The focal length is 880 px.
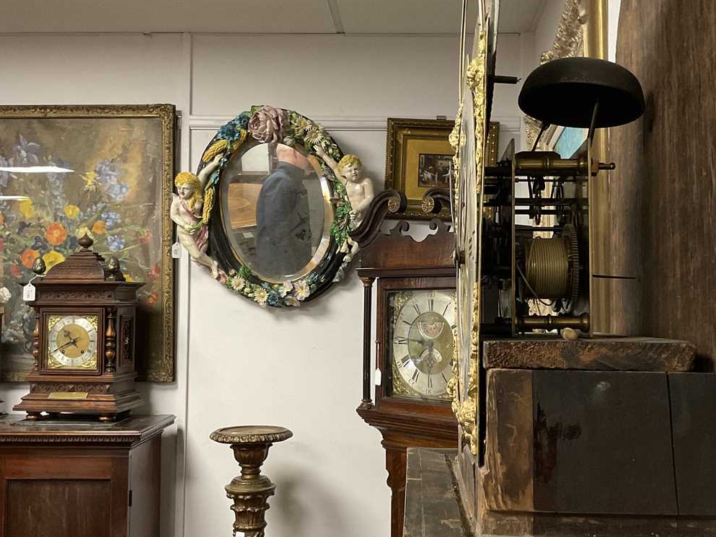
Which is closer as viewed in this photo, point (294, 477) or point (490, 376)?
point (490, 376)

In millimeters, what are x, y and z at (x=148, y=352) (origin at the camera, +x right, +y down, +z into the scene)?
(-814, 325, 3473)

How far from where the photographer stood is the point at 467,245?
1018mm

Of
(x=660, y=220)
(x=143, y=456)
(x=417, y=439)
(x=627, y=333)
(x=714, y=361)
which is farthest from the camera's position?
(x=143, y=456)

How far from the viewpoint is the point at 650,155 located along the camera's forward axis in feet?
3.64

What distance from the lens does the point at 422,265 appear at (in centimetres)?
251

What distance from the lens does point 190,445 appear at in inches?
137

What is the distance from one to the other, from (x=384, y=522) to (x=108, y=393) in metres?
1.15

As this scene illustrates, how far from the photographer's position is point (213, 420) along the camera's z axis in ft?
11.4

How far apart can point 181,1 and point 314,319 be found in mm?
1277

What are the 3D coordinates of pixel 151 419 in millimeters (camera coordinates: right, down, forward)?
(-762, 556, 3299)

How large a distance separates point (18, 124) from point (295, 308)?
1322mm

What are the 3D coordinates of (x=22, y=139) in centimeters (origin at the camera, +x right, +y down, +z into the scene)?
(-132, -51, 355)

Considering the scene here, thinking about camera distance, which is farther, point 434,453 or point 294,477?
point 294,477

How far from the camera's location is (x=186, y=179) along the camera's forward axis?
3354 mm

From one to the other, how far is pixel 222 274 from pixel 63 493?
37.4 inches

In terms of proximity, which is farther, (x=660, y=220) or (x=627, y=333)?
(x=627, y=333)

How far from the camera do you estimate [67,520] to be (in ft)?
9.88

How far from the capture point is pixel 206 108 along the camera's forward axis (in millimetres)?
3530

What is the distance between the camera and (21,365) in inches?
138

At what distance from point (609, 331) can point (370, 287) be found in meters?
1.44

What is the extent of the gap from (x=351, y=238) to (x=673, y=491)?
2113mm

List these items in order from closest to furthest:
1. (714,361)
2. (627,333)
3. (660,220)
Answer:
(714,361) → (660,220) → (627,333)
